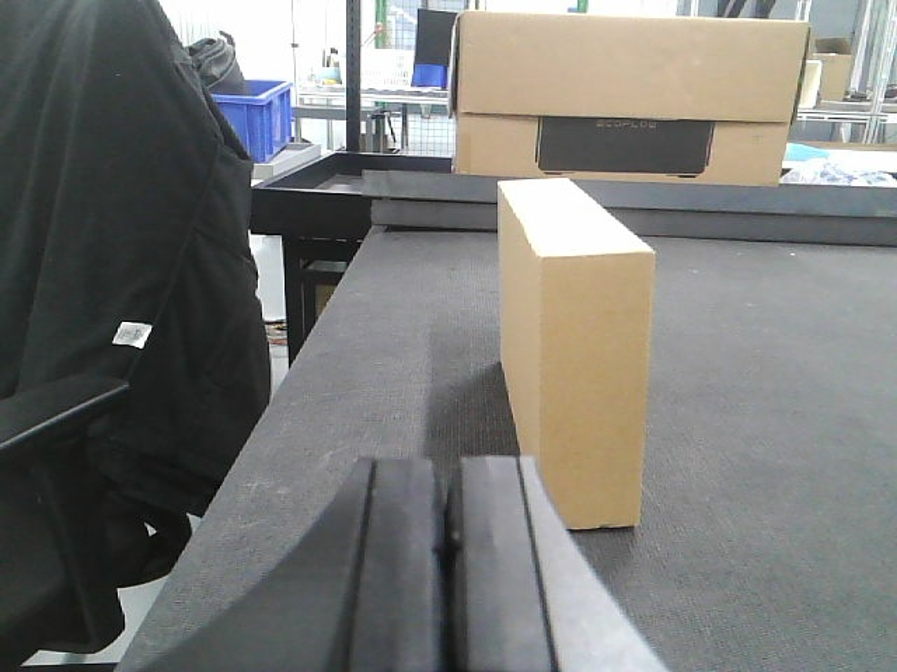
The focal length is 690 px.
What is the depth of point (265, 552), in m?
0.35
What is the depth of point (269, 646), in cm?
6.9
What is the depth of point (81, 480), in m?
0.76
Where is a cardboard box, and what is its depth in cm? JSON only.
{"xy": [680, 98], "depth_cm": 94.3}
